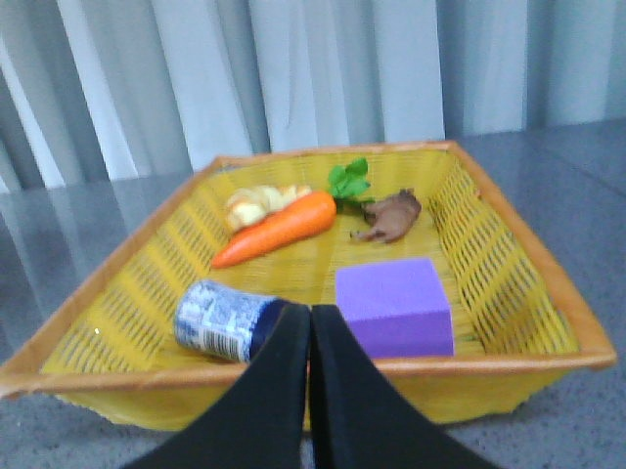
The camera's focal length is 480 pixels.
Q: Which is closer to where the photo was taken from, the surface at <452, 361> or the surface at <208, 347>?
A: the surface at <452, 361>
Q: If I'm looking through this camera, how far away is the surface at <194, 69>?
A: 28.2in
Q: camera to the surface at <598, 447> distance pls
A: 9.9in
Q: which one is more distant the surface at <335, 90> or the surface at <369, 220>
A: the surface at <335, 90>
